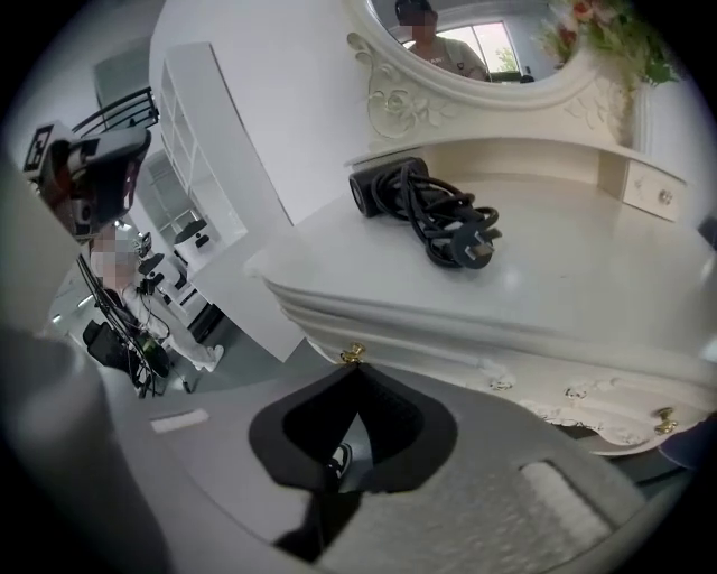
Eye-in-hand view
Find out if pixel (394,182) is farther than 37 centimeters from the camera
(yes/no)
No
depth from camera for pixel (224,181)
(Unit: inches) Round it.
23 inches
